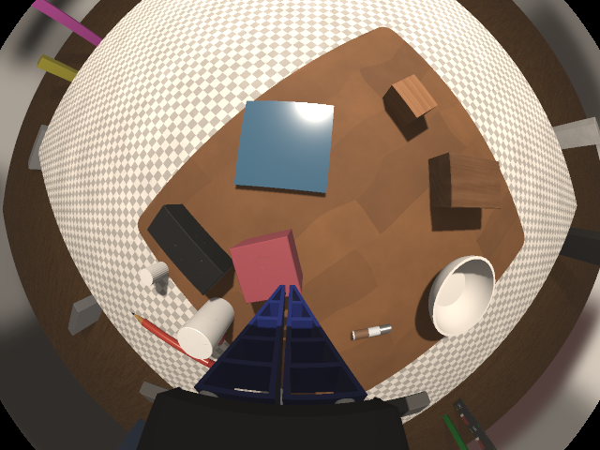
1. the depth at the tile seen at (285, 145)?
19.1 cm.
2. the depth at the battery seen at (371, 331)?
20.5 cm.
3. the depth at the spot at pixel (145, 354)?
23.5 cm.
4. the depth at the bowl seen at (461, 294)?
20.2 cm.
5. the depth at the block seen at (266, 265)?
16.1 cm.
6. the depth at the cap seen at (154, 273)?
18.8 cm.
